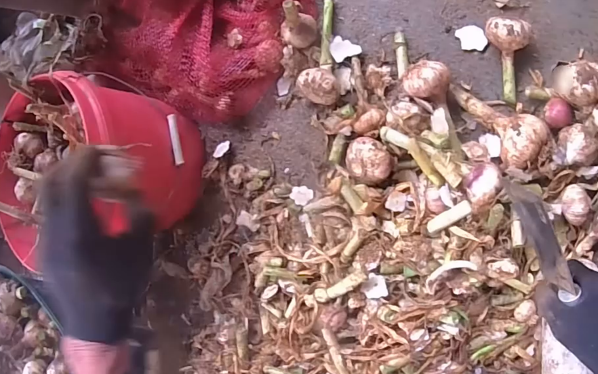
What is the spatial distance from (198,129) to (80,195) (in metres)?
0.374

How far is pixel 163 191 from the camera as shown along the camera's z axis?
49.6 cm

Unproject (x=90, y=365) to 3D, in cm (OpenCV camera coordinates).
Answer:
(-15.4, 12.0, 24.1)

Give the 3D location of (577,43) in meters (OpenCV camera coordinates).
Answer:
(0.344, -0.201, 0.404)

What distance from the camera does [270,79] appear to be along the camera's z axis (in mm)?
549

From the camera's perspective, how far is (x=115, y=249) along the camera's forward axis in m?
0.251

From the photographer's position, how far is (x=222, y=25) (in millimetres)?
550

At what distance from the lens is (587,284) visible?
28.8 centimetres

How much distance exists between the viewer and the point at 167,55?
0.495m

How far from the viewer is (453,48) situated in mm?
468

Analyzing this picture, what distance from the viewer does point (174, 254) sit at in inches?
24.68

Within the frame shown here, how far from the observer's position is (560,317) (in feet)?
0.961

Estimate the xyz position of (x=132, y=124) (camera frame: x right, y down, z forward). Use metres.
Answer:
(-0.197, -0.078, 0.445)
